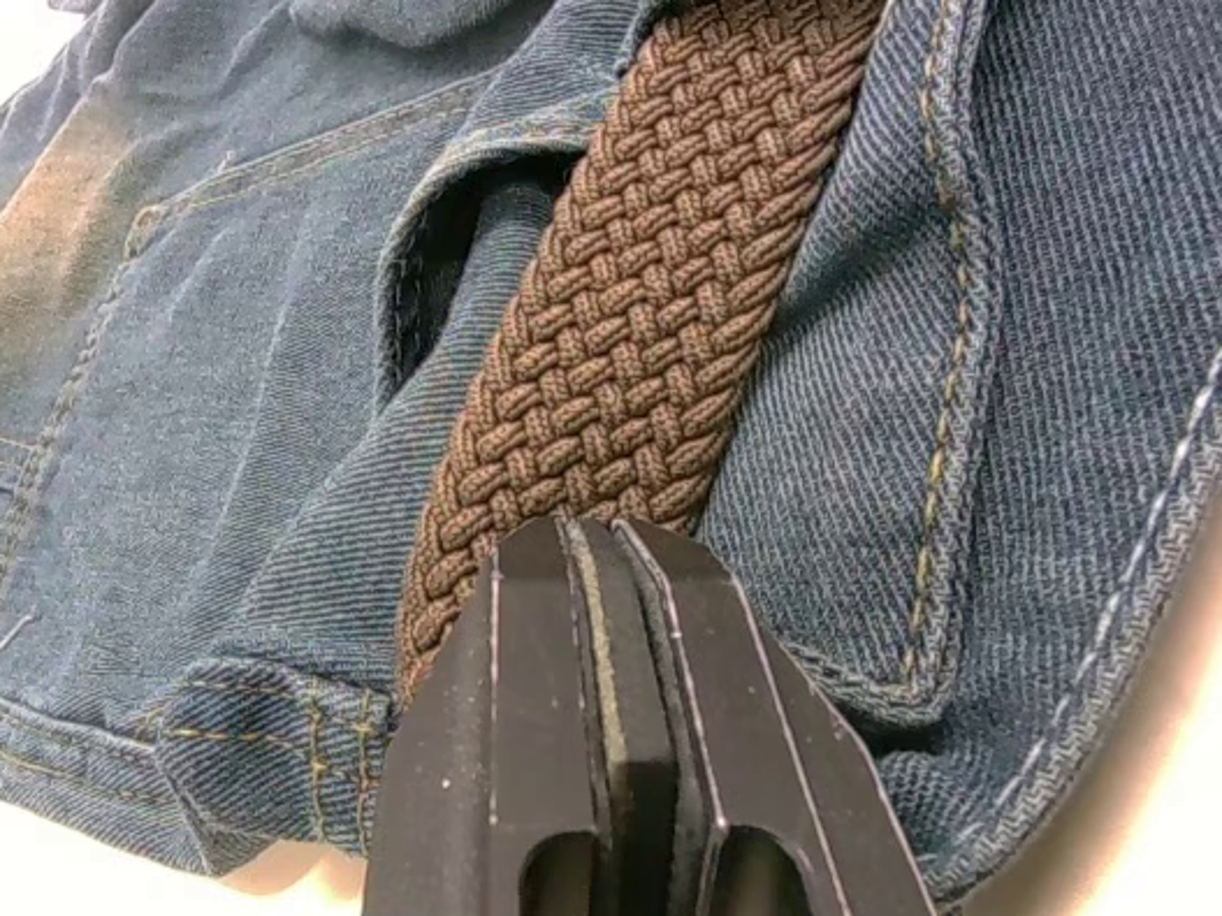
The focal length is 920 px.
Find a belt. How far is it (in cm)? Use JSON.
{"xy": [624, 321], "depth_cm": 9.4}
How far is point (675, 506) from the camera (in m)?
0.091
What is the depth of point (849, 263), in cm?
10.3
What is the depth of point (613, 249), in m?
0.097
